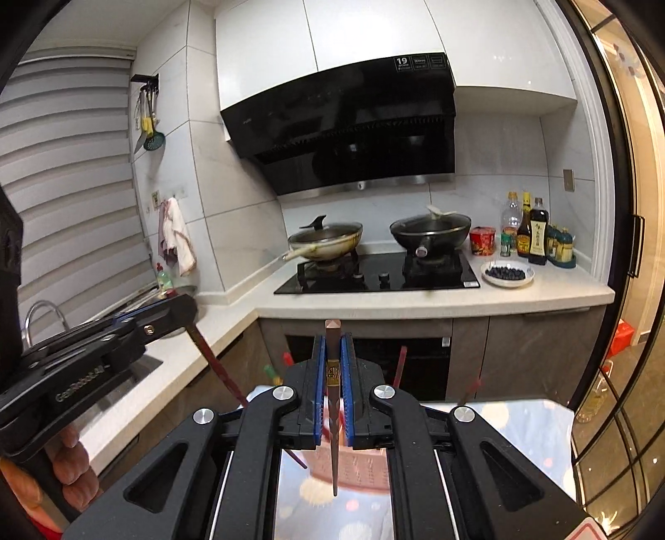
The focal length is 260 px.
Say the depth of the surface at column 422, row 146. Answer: about 92.4 cm
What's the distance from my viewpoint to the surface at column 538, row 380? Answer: about 68.2 cm
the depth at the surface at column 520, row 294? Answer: about 64.7 cm
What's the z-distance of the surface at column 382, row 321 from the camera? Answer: about 78.9 cm
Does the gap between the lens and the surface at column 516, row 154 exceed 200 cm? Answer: no
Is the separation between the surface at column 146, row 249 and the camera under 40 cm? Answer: no
